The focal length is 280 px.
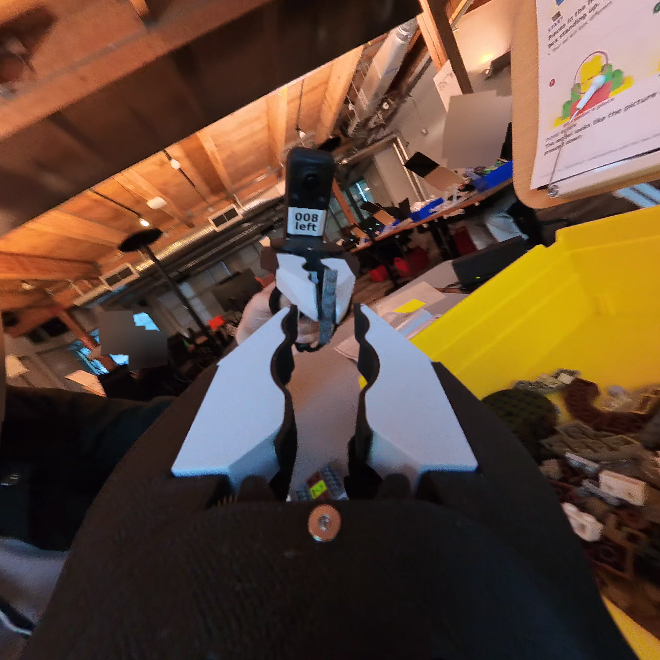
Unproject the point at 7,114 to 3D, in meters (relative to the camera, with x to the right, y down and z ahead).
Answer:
(-2.538, -1.695, 2.177)

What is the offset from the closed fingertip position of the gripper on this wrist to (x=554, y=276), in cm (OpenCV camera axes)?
(24.0, -4.4, 14.1)

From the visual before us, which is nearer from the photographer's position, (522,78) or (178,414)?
(178,414)

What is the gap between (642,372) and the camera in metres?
0.221

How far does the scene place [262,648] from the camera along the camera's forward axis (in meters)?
0.038

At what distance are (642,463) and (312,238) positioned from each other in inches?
11.83

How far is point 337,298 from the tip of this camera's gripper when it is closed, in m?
0.037

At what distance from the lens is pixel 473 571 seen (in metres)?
0.044

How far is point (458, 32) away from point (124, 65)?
208.79 inches

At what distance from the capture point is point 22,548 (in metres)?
0.273

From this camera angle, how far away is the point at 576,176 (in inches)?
10.86

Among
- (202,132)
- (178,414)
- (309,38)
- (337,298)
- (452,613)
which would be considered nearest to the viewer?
(452,613)

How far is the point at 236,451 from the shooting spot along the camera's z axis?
0.218ft

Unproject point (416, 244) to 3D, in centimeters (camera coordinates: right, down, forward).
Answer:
(136.4, -134.8, 436.9)

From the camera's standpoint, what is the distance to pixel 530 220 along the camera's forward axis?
2123 millimetres

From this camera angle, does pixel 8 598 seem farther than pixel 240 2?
No

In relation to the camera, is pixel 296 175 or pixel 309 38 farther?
pixel 309 38

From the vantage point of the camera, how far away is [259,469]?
0.222ft

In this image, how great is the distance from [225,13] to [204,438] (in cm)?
361.6

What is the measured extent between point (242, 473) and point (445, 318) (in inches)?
9.49

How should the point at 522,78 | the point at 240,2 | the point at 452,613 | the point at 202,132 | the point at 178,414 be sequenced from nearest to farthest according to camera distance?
the point at 452,613 < the point at 178,414 < the point at 522,78 < the point at 240,2 < the point at 202,132

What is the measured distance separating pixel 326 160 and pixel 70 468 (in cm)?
44.4

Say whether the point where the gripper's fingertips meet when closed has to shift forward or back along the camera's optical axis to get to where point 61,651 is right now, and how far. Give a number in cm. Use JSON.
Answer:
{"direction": "back", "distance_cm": 11.4}

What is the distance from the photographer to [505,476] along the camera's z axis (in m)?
0.061

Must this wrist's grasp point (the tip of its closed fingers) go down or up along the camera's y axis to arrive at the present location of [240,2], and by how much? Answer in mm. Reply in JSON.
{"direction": "up", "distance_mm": 2751}

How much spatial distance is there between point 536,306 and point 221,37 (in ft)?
11.409

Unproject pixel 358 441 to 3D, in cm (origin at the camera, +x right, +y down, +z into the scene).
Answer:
(0.8, 3.1, 7.8)
